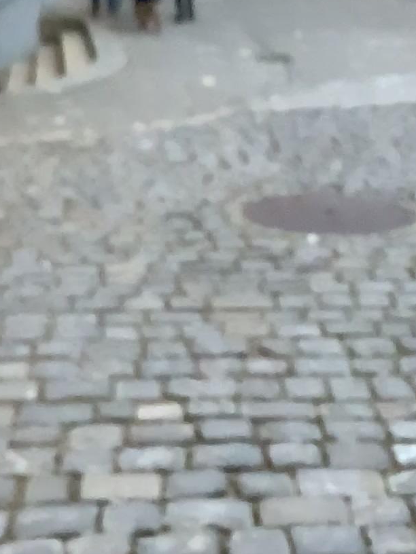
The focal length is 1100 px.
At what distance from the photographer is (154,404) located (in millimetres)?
2964

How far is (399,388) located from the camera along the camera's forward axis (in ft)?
9.98

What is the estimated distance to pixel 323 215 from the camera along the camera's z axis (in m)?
4.72

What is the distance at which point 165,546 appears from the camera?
2321mm

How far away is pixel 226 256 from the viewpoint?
4.15 metres

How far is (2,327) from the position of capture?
11.4 feet

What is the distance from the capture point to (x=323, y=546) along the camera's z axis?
7.61ft

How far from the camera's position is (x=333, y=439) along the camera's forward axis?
2.77 meters
